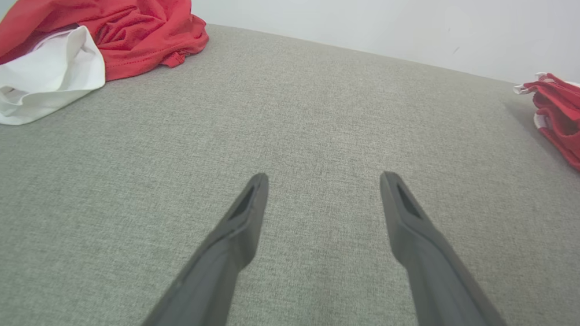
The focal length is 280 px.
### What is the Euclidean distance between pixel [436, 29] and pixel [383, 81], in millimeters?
349 millimeters

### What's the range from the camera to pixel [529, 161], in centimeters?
23.8 centimeters

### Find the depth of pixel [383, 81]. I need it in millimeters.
332 millimeters

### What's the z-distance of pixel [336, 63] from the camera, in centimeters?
36.5 centimeters

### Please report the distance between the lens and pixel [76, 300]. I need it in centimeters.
15.5 centimeters

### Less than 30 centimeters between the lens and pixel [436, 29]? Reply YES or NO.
NO

